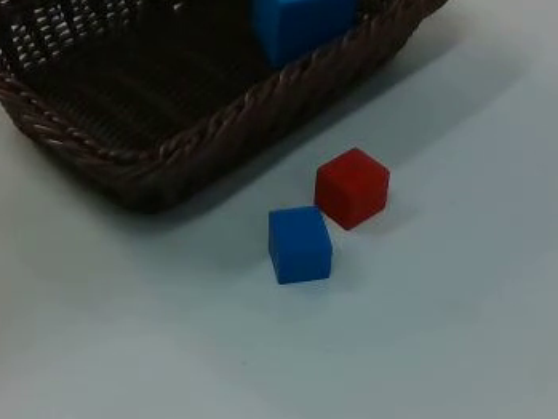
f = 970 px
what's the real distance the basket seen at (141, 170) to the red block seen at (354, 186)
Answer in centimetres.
Just about 12.2 centimetres.
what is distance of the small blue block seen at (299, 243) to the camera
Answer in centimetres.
51.3 centimetres, roughly.
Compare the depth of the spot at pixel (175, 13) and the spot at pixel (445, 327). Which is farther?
The spot at pixel (175, 13) is more distant.
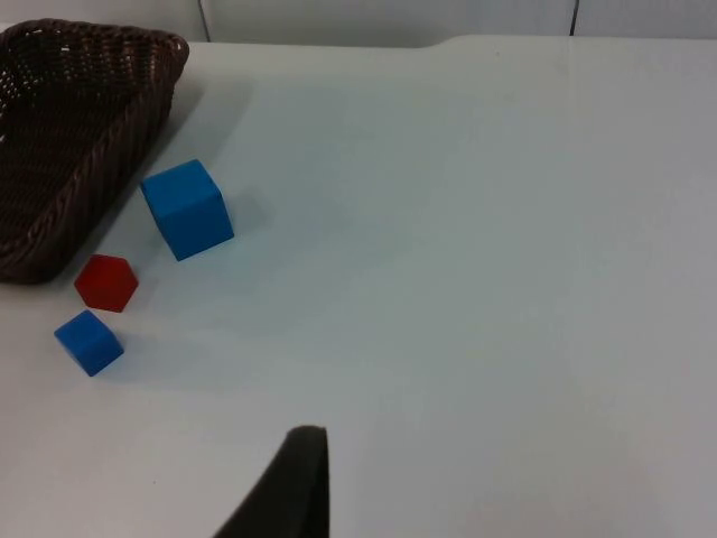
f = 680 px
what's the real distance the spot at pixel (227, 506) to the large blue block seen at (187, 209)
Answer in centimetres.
Just about 22.2 centimetres.
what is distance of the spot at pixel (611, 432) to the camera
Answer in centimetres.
42.7 centimetres, roughly.
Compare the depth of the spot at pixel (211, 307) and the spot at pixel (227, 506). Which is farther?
The spot at pixel (211, 307) is more distant.
